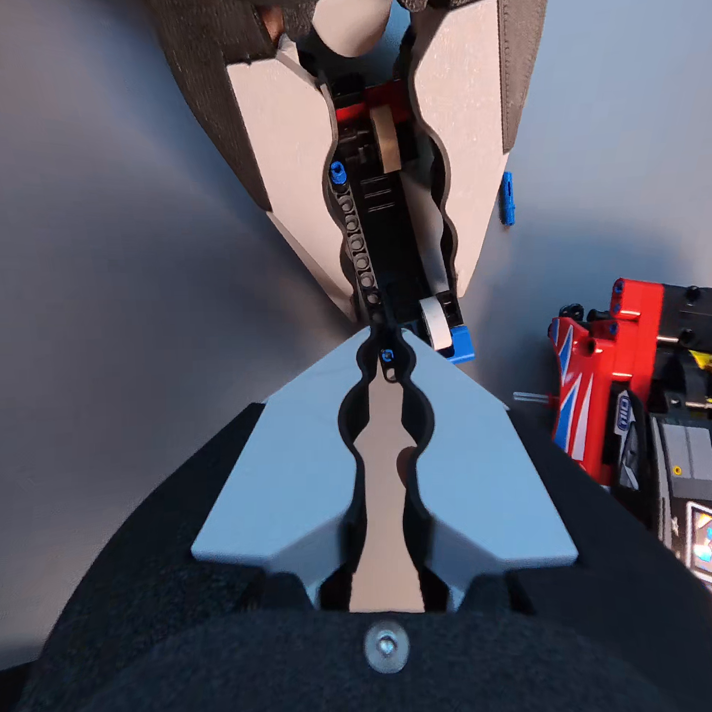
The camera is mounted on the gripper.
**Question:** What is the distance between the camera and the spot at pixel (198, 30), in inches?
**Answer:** Approximately 4.1 inches.

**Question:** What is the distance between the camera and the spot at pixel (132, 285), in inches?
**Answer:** Approximately 7.4 inches.

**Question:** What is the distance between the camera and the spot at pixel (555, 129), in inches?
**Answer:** Approximately 7.4 inches.

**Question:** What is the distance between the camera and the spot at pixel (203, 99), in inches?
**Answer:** Approximately 4.5 inches.

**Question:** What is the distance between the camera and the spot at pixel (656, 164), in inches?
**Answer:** Approximately 7.4 inches.

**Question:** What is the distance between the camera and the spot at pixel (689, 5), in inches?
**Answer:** Approximately 7.3 inches.

